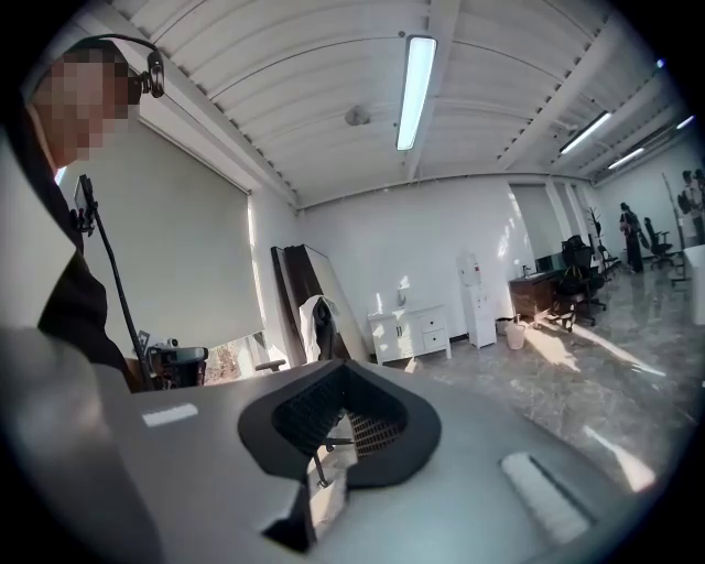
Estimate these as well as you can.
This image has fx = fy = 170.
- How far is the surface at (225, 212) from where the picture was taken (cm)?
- That's 143.5 centimeters.
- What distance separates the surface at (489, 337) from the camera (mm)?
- About 1878 millimeters.
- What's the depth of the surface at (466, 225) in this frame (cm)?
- About 242.7 centimeters.
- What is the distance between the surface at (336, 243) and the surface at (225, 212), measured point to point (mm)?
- Roughly 1719 millimeters.
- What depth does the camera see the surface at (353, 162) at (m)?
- About 2.137 meters.
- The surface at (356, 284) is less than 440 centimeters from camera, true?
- yes
